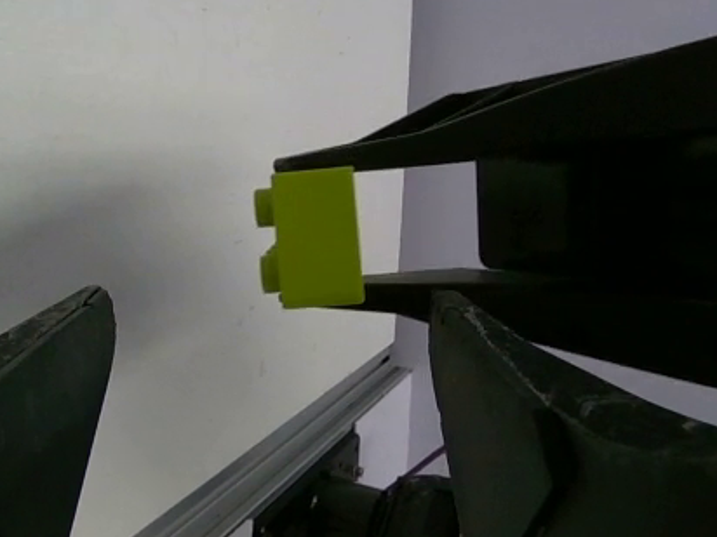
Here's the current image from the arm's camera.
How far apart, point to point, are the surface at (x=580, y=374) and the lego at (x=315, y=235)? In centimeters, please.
roughly 7.6 centimeters

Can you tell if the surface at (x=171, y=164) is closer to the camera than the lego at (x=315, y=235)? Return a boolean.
false

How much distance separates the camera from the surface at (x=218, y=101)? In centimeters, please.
roughly 40.6 centimeters

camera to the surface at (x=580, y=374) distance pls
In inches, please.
roughly 3.9 inches

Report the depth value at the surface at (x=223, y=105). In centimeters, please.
roughly 41.3 centimeters

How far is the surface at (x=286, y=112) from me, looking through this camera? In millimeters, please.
roughly 490 millimeters

